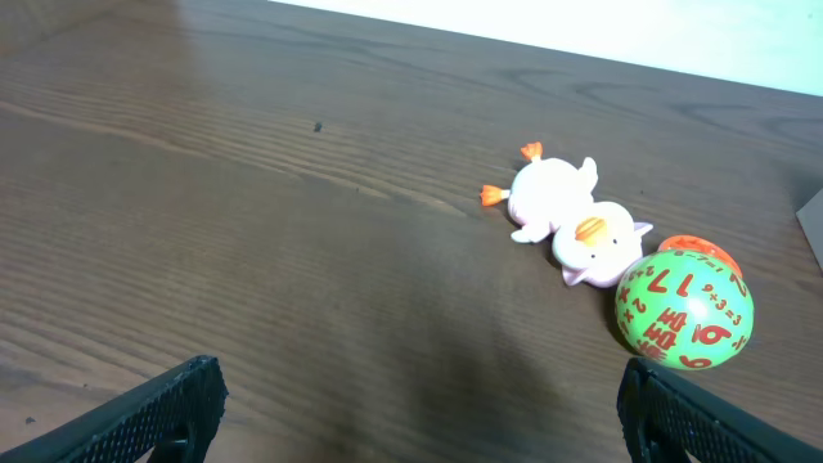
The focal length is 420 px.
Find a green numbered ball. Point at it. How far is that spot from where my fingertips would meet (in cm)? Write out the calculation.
Where the fingertips would meet: pixel (410, 379), depth ≈ 9.5 cm
Green numbered ball: pixel (684, 297), depth ≈ 20.7 cm
Forward = object depth − fingertip depth = 20.7 − 9.5 = 11.2 cm
Right of the fingertips ≈ 13.6 cm
Down from the fingertips ≈ -0.1 cm
Total distance = √(forward² + right² + down²) = √(11.2² + 13.6² + (-0.1)²) = 17.6 cm
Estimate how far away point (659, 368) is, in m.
0.08
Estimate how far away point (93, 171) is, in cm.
32.4
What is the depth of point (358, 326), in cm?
24.9
